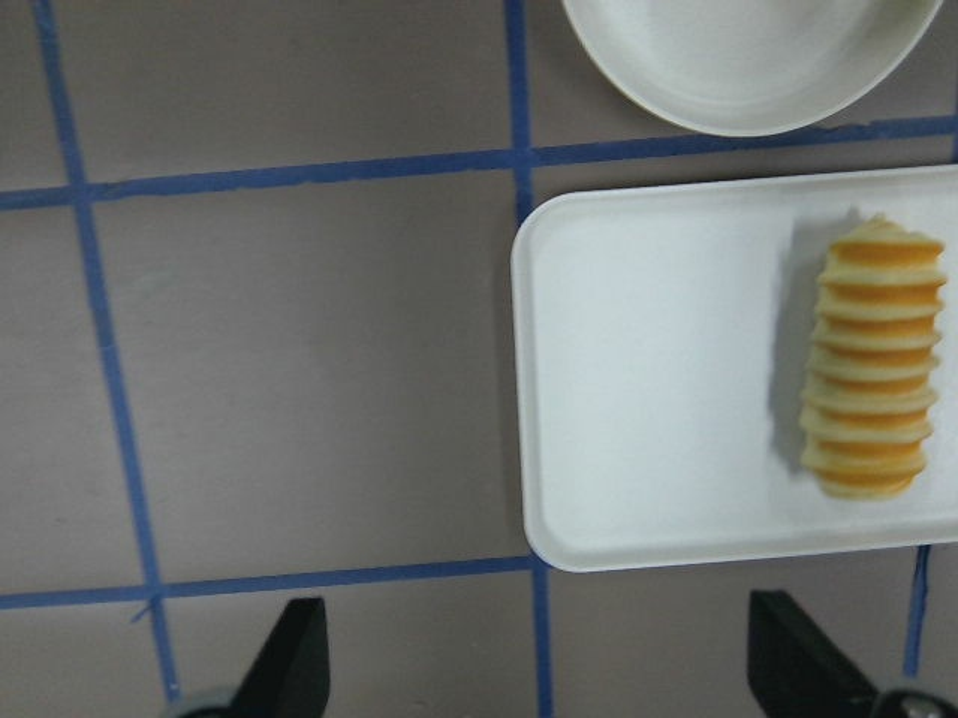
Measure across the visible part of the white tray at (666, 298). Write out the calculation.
True size ≈ 22.6 cm
Edge pixels: (729, 183), (755, 557)
Apparent size = sqrt((755 - 729)^2 + (557 - 183)^2) = 375 px
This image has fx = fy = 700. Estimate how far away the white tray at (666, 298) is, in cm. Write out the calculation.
Depth = focal length * true size / apparent size = 700 * 22.6 / 375 = 42.2 cm
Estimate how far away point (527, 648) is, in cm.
44.6
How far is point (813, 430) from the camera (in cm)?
38.6
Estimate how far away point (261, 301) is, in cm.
38.8
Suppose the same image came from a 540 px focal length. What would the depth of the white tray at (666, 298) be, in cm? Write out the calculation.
Depth = focal length * true size / apparent size = 540 * 22.6 / 375 = 32.5 cm
